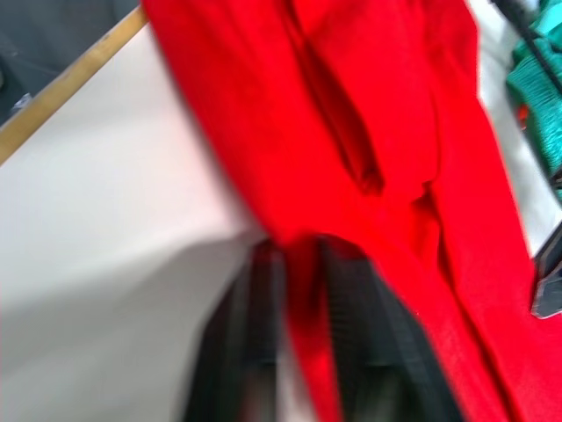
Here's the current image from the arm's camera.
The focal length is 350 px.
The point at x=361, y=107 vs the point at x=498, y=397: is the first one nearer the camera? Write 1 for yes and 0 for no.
1
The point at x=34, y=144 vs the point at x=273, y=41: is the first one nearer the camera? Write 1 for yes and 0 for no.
1
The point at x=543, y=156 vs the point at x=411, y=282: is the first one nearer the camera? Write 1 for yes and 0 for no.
0
